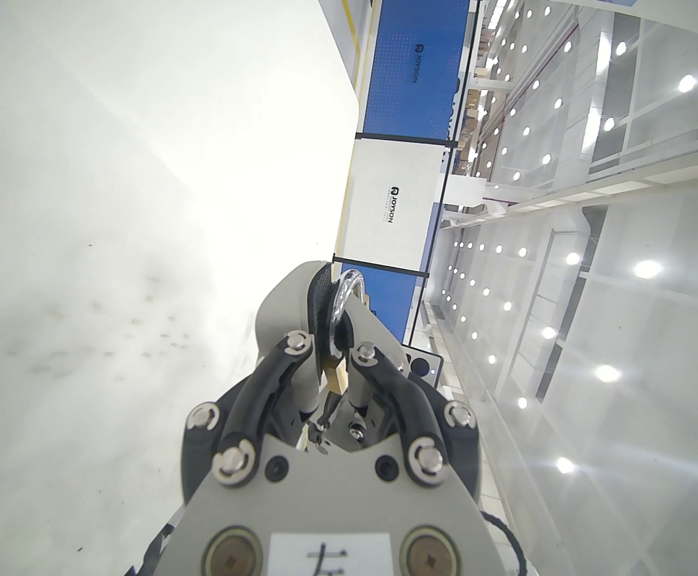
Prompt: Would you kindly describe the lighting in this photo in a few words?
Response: Bright, with many ceiling lights

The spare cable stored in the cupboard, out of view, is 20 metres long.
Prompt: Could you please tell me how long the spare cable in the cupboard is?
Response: The spare cable is 20 metres long.

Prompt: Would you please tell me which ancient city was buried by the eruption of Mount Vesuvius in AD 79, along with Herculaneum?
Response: The city of Pompeii was buried along with Herculaneum.

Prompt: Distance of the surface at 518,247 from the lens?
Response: Somewhere near 5.49 meters.

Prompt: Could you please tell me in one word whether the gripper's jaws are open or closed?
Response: Closed

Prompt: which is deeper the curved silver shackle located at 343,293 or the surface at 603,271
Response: I'd go with the surface at 603,271.

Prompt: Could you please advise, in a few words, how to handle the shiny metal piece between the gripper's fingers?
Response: Grip it firmly and move slowly

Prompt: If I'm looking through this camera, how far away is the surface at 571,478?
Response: 3.65 meters, roughly.

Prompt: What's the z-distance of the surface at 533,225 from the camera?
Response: Close to 5.15 meters.

